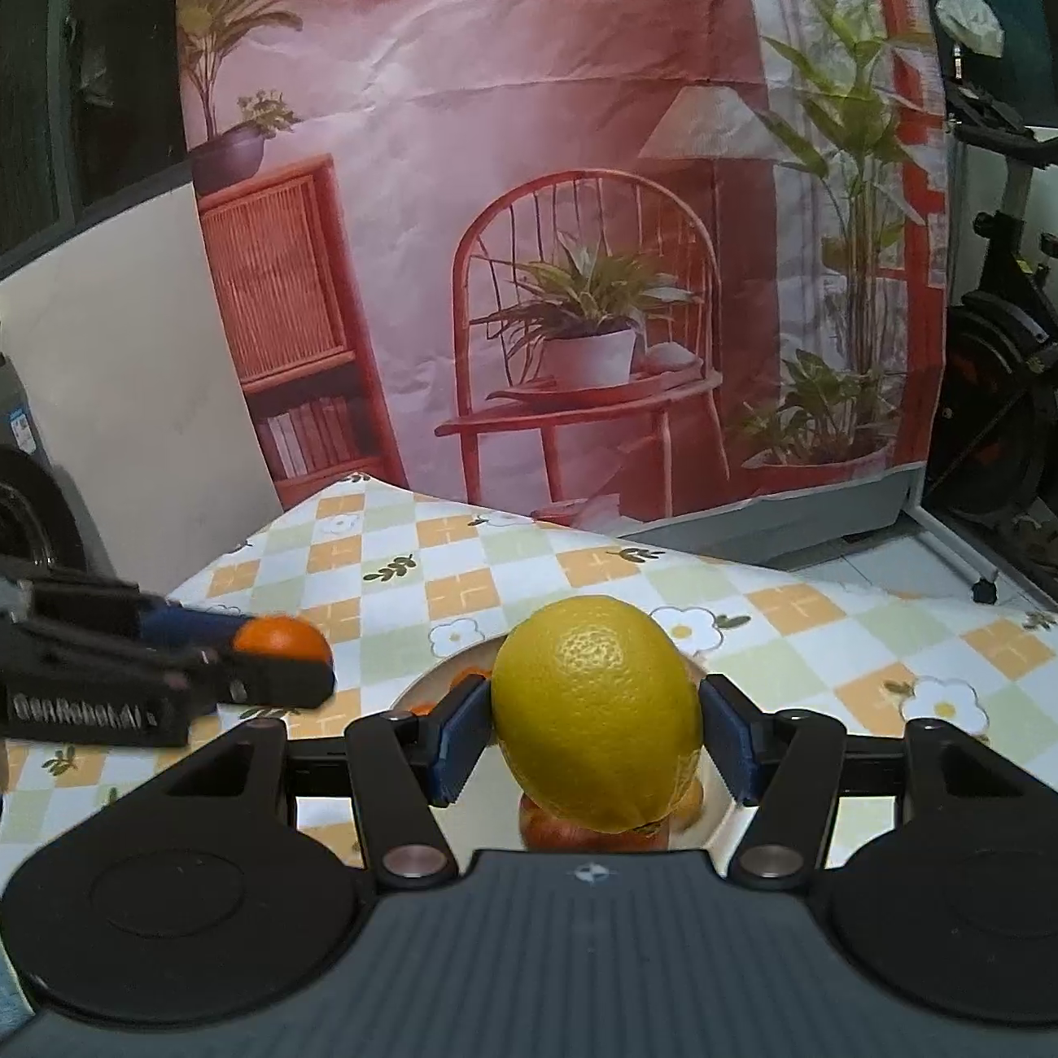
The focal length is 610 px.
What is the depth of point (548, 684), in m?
0.123
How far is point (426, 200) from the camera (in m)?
0.720
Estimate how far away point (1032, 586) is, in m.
1.031
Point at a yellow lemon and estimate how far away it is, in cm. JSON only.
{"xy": [596, 709], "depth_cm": 11.9}
